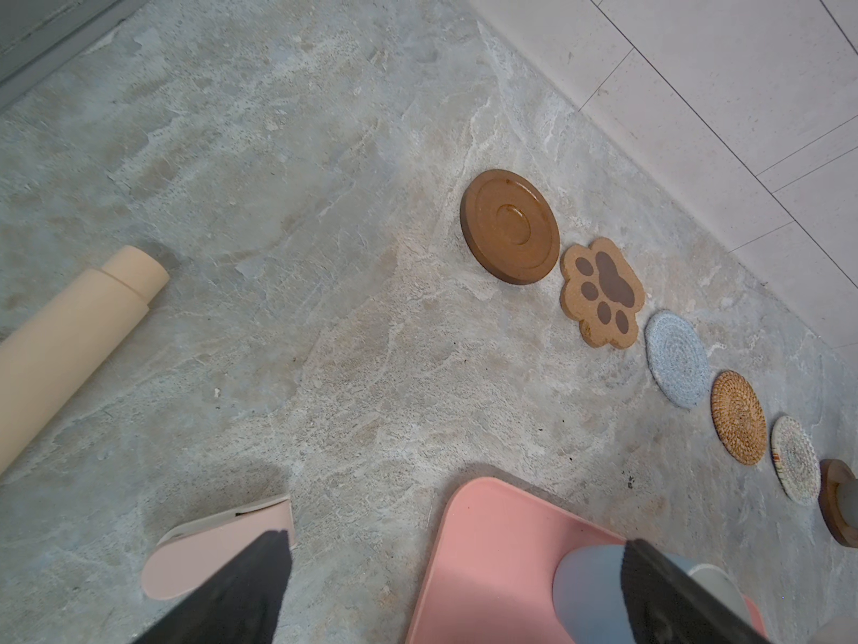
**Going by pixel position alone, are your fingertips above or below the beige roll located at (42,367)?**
below

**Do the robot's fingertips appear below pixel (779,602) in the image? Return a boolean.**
false

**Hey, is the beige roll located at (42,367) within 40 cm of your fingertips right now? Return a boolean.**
true

